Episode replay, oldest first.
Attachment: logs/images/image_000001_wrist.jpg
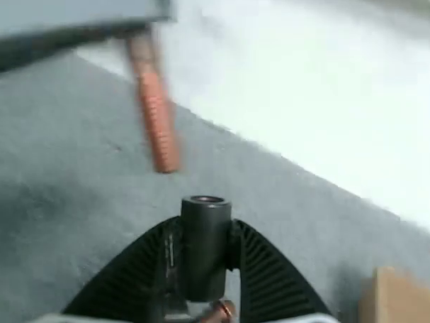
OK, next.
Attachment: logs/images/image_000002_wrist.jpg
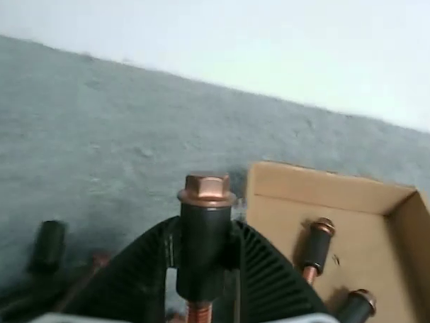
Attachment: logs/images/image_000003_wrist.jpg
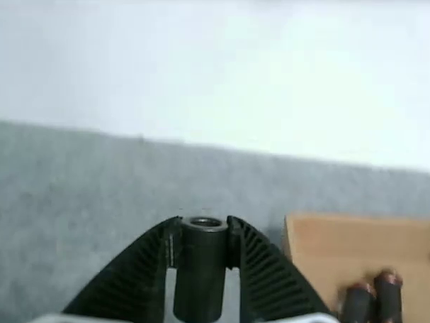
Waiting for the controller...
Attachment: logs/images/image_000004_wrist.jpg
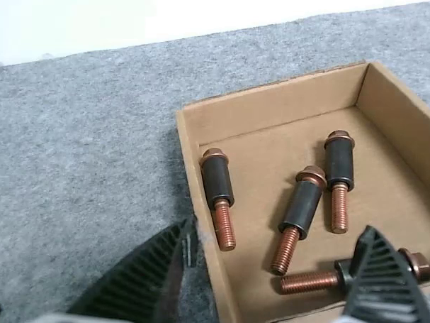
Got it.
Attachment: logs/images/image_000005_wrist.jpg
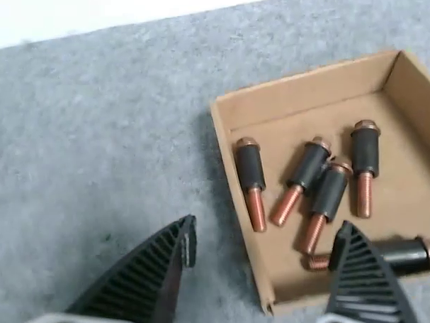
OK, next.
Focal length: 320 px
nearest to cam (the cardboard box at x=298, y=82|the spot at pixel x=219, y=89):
cardboard box at x=298, y=82
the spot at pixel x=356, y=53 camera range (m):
0.301
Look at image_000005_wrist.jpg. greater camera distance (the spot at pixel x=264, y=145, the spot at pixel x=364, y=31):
spot at pixel x=364, y=31
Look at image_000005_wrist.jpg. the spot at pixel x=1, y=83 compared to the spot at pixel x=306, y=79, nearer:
spot at pixel x=306, y=79
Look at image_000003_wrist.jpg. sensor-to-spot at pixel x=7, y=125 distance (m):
0.557
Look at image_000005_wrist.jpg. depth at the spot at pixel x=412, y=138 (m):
0.239
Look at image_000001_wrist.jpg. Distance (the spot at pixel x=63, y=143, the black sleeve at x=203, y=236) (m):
0.338
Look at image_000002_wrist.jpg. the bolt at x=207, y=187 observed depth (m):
0.107
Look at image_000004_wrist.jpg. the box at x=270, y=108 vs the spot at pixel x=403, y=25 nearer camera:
box at x=270, y=108
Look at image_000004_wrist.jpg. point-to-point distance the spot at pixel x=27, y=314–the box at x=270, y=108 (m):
0.209
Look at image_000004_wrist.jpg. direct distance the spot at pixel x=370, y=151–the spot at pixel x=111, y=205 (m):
0.192
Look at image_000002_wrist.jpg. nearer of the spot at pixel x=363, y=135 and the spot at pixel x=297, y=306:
spot at pixel x=297, y=306
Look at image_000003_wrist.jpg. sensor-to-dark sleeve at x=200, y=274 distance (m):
0.110
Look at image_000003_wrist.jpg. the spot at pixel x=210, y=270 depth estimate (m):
0.109
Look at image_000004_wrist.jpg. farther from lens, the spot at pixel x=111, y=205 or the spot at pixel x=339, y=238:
spot at pixel x=111, y=205
